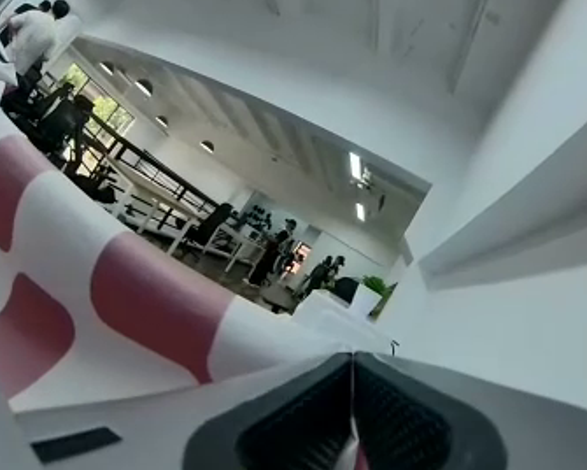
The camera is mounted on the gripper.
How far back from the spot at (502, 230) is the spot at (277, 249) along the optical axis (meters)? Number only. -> 4.22
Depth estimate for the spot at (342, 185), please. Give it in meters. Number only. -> 4.67
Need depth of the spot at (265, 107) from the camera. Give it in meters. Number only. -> 2.62
